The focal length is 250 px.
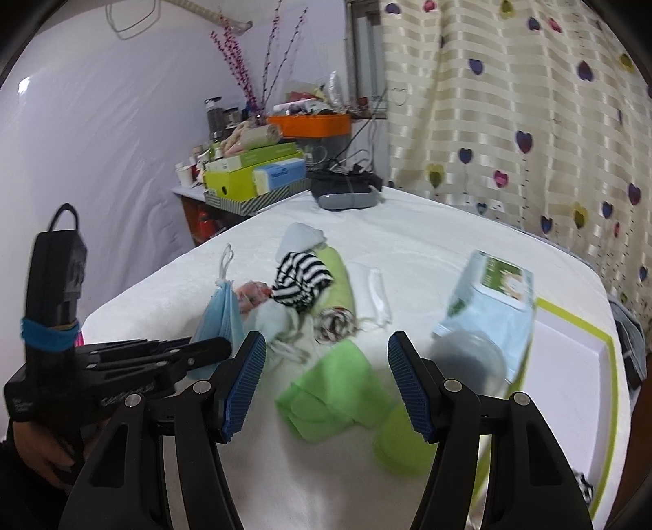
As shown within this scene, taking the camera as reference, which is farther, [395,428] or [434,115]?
[434,115]

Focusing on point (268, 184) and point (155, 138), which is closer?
point (268, 184)

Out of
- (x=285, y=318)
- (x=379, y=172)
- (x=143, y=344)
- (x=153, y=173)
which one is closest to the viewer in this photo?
(x=143, y=344)

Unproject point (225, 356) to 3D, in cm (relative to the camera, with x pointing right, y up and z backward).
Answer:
(-7.6, -6.4, -17.6)

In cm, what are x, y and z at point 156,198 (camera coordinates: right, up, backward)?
(-76.8, 34.3, -92.5)

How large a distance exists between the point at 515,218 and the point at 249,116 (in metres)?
1.159

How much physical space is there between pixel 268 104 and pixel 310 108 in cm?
28.0

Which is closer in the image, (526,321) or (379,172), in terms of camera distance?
(526,321)

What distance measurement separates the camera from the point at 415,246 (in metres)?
0.394

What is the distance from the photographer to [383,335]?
0.258 meters

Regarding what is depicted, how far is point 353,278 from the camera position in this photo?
11.95 inches

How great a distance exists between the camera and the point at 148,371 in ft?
0.329

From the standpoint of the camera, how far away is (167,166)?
0.900 metres

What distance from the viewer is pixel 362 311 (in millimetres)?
259

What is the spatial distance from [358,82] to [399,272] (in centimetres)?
81.2

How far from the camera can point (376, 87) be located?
76.8cm

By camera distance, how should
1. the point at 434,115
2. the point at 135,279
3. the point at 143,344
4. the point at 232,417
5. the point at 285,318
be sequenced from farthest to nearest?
the point at 135,279
the point at 434,115
the point at 285,318
the point at 143,344
the point at 232,417

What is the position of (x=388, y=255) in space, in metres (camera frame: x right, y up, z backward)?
(0.099, 0.027, -0.377)

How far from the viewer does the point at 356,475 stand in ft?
0.472

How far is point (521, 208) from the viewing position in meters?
0.549

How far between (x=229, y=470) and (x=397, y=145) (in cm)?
73.9

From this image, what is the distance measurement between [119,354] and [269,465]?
5.77 inches

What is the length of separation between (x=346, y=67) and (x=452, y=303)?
2.915ft
